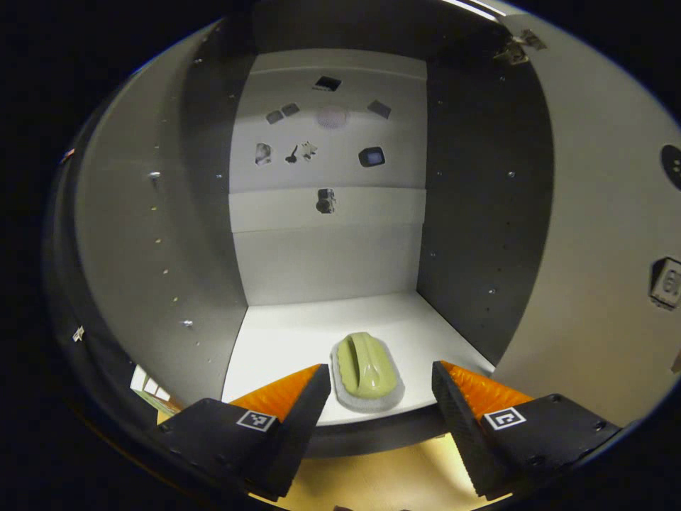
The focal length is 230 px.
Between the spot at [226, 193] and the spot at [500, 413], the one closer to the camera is the spot at [500, 413].
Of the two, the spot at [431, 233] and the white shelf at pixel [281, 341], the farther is the spot at [431, 233].
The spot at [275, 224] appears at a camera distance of 396 mm.
